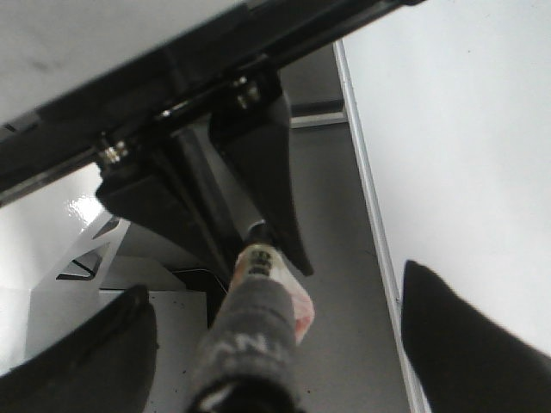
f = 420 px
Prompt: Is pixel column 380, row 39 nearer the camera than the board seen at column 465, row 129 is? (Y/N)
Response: N

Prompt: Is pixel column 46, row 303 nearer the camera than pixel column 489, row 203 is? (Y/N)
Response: N

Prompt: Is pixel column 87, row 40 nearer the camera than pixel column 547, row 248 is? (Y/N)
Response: Y

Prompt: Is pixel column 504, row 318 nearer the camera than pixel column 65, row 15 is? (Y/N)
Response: N

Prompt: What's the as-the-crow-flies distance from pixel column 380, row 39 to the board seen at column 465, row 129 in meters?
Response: roughly 0.17 m

